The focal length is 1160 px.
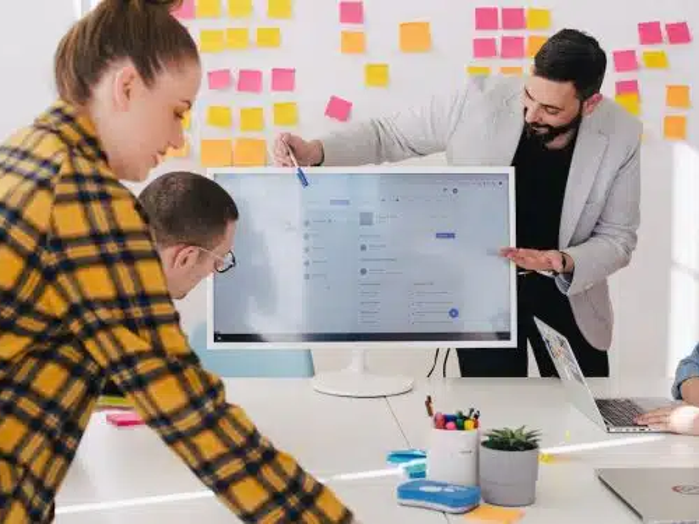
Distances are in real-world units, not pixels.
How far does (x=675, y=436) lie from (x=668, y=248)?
1.93 metres

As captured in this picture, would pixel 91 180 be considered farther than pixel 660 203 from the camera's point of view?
No

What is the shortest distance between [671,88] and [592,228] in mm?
1285

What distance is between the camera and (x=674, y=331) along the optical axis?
3.88 m

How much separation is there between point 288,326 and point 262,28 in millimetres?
1691

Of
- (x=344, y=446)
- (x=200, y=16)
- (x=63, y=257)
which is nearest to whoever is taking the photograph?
(x=63, y=257)

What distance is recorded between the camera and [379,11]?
12.4 feet

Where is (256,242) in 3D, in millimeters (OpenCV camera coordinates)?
(-188, -40, 2361)

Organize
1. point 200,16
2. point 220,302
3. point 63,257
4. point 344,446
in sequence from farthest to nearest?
point 200,16 → point 220,302 → point 344,446 → point 63,257

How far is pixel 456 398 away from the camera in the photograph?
2.33 metres

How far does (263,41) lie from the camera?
379 cm

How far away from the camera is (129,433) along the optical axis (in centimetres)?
206

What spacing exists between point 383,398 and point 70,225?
1.32 meters

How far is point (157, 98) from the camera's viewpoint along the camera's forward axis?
1.19m

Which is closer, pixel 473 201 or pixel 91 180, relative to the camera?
pixel 91 180

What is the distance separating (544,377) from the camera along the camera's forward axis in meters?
2.60

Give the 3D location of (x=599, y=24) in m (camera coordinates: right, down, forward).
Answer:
(0.82, -0.78, 3.79)

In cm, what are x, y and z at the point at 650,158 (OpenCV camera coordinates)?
(100, -34, 382)

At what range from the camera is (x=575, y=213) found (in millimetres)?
2657

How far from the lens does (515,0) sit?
3.79 metres

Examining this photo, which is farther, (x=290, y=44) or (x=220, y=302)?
(x=290, y=44)

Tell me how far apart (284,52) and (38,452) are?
2787 millimetres

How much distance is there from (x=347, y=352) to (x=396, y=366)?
171 millimetres
